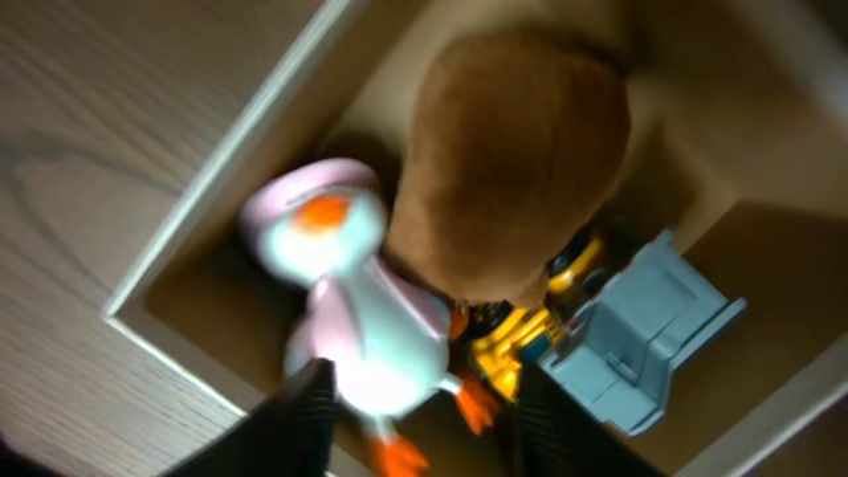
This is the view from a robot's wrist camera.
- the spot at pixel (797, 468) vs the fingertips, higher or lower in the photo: lower
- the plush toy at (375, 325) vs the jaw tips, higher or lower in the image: higher
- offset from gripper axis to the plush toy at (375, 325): left by 0.017 metres, down by 0.024 metres
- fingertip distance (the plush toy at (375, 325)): 0.065 metres
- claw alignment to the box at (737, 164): right by 0.141 metres, up by 0.021 metres
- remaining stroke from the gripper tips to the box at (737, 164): 0.115 metres
